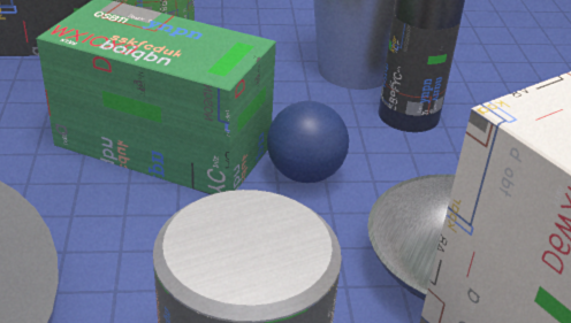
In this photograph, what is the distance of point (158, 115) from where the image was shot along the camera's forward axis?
476mm

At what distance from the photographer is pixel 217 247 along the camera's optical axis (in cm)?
29.8

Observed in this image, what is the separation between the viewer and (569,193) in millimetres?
237

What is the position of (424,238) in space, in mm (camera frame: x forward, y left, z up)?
(468, -84, -47)

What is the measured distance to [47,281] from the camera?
40.4cm

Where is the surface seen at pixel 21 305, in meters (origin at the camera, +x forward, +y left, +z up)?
(0.394, 0.136, -0.074)

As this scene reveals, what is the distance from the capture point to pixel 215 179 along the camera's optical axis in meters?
0.49

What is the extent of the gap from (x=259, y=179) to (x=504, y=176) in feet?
0.89

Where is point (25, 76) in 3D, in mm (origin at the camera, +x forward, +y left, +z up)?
(601, 201, 66)

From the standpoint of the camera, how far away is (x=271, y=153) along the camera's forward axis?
494mm

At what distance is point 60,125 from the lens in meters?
0.52

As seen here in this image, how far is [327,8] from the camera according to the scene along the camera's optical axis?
22.61 inches

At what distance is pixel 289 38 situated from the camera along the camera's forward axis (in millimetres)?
674
